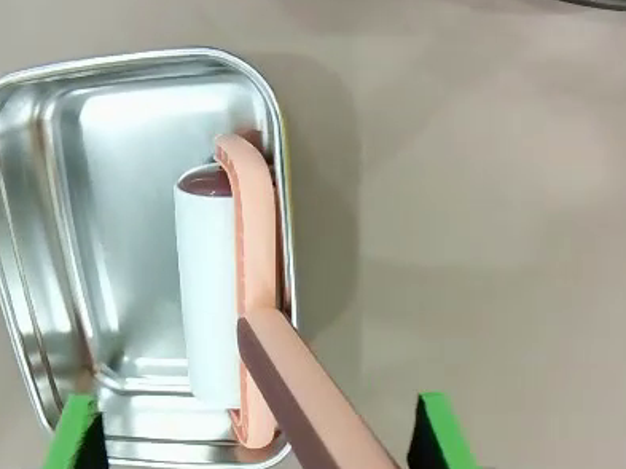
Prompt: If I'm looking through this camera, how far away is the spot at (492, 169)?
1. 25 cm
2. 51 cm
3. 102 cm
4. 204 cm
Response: 1

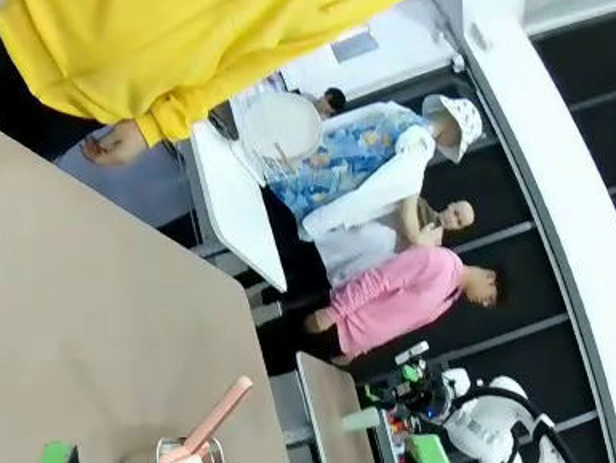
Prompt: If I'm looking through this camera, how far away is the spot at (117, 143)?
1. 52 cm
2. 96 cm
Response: 2

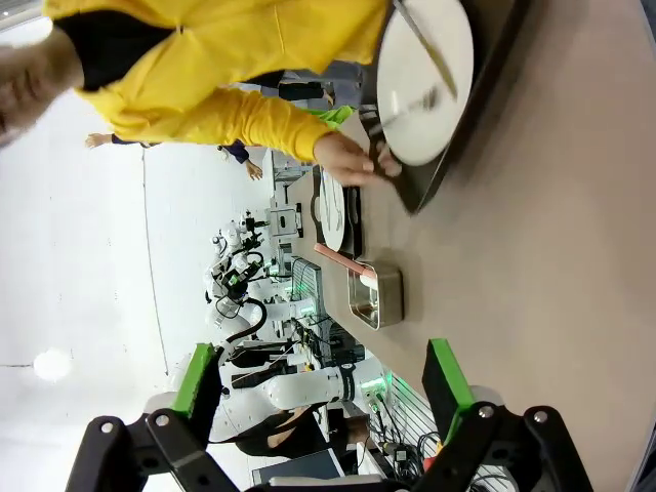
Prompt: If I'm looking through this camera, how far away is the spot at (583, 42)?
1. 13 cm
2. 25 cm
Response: 2

